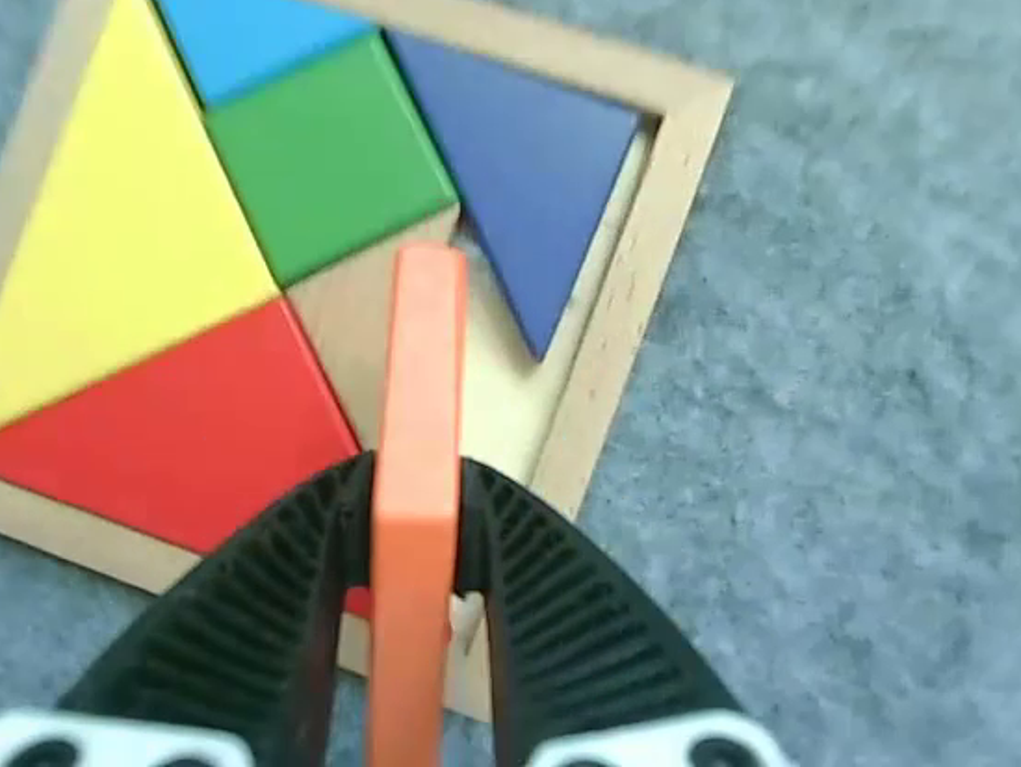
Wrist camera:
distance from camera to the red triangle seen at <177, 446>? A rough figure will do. I'd estimate 6 inches.
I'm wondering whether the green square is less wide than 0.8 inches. no
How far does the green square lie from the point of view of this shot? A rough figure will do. 6 inches or so.
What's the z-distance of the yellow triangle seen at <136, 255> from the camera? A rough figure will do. 6 inches or so.
